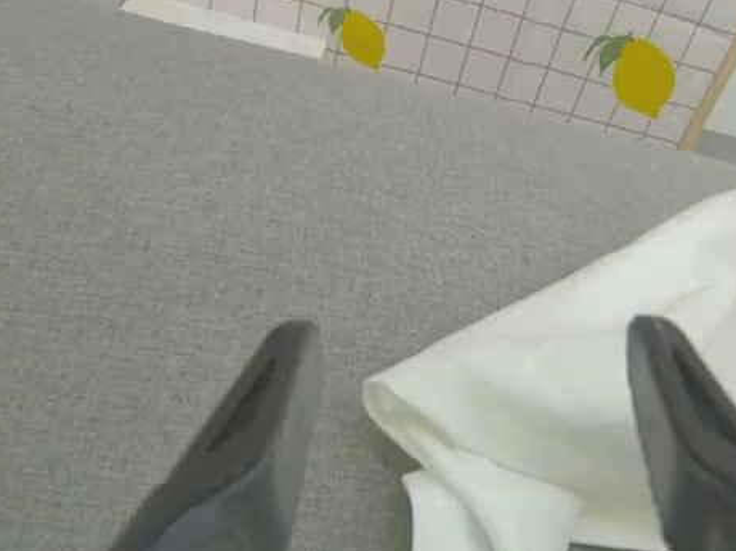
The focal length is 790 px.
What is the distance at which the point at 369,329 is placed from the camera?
26.0cm

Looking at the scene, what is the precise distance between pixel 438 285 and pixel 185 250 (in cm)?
8.9

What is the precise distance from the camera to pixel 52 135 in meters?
0.308

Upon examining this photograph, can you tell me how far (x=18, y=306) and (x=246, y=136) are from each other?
0.128 metres

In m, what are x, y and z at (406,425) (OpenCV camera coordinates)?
(0.011, 0.040, 0.210)

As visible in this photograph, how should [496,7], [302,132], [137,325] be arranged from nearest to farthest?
[137,325] < [302,132] < [496,7]

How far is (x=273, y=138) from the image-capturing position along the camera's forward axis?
0.341m

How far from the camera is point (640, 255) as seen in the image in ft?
0.740

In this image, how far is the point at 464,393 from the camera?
205 millimetres

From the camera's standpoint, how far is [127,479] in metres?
0.206

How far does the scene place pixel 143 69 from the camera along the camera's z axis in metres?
0.369

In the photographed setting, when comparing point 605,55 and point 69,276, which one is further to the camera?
point 605,55

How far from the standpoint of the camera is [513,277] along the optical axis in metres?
0.297

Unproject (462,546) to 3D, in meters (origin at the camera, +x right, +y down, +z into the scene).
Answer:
(0.024, 0.068, 0.191)

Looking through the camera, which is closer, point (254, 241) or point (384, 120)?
point (254, 241)

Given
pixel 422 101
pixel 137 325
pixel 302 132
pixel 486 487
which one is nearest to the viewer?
pixel 486 487

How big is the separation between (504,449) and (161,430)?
3.68 inches

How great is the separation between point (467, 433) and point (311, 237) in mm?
113

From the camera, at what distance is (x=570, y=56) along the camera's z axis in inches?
36.11

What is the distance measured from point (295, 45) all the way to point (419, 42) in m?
0.144

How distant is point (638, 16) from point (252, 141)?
694mm

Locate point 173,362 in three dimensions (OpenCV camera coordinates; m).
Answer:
(-0.057, 0.026, 0.236)

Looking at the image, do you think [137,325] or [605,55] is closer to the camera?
[137,325]
